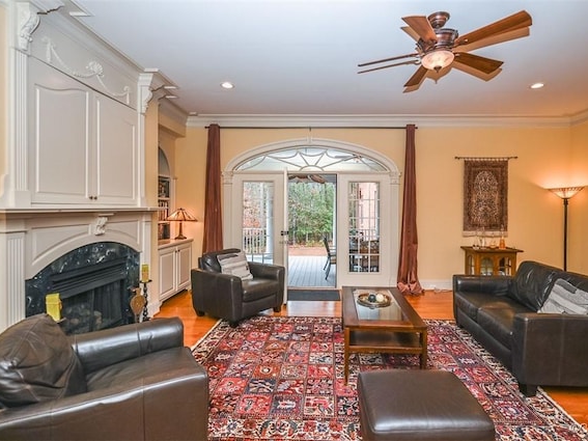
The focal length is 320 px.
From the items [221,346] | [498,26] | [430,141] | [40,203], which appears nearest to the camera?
[498,26]

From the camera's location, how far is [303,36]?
2917 millimetres

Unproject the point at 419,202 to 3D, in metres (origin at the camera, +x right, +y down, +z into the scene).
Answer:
(2.19, -0.31, 5.52)

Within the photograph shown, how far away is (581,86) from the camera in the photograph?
3.90 meters

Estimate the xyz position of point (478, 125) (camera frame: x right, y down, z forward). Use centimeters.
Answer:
(315, -162, 537)

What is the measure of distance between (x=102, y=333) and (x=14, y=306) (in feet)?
2.80

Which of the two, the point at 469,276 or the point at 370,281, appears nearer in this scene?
the point at 469,276

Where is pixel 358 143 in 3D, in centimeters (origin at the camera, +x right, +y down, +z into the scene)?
(112, -133, 553)

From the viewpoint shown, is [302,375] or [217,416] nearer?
[217,416]

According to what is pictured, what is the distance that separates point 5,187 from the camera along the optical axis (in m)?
2.30

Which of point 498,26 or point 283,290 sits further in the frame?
point 283,290

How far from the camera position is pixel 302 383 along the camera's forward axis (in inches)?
102

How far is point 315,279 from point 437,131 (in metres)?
3.65

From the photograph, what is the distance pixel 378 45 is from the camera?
3057mm

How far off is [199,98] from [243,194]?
1.72 m

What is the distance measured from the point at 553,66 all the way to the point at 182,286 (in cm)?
561

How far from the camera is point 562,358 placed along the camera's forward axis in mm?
2284

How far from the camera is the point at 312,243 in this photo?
1102cm

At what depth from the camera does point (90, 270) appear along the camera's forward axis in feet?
10.2

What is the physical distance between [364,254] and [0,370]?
16.3 ft

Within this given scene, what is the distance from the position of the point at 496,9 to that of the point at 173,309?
4792mm

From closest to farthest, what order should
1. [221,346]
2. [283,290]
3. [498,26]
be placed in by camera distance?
[498,26], [221,346], [283,290]

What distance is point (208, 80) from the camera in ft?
13.0
